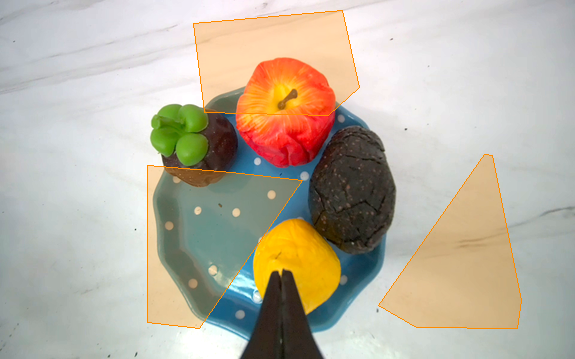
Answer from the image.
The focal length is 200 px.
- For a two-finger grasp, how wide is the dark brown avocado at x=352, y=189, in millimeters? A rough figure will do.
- ~50mm.
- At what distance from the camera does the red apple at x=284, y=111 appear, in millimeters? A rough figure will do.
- ~120mm.
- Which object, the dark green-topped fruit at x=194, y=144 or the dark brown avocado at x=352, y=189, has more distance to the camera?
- The dark green-topped fruit.
